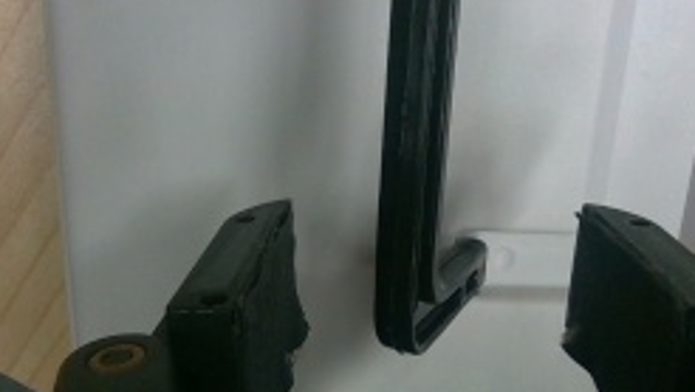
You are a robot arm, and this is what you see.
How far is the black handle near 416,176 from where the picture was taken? About 9.2 centimetres
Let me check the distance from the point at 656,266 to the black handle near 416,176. About 3.5 centimetres
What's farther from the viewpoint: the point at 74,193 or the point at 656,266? The point at 74,193
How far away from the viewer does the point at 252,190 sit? About 13.4 centimetres
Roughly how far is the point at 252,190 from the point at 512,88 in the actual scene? About 6.0 centimetres
